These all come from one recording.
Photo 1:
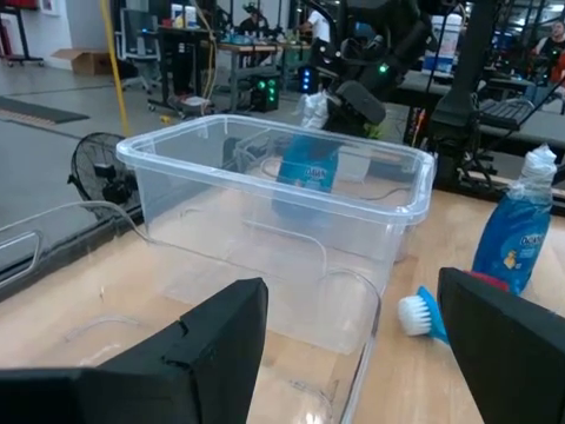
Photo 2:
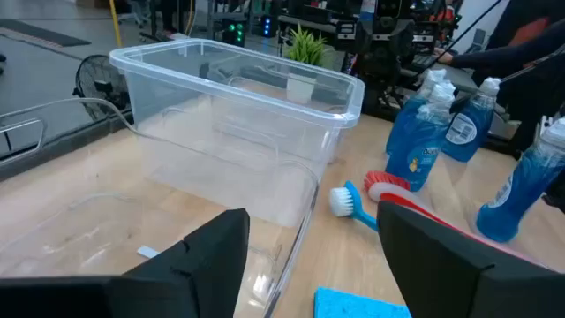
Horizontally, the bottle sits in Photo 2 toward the right.
